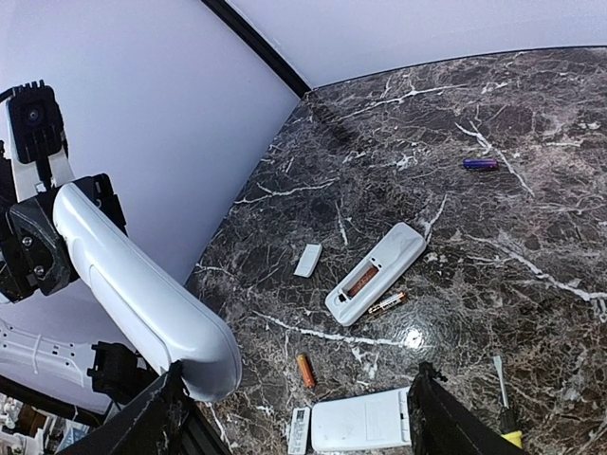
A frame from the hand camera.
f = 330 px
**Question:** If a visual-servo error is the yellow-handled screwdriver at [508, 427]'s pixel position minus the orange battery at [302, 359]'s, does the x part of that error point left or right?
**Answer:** Right

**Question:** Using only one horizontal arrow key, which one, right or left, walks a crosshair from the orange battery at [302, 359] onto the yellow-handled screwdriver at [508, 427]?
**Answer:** Right

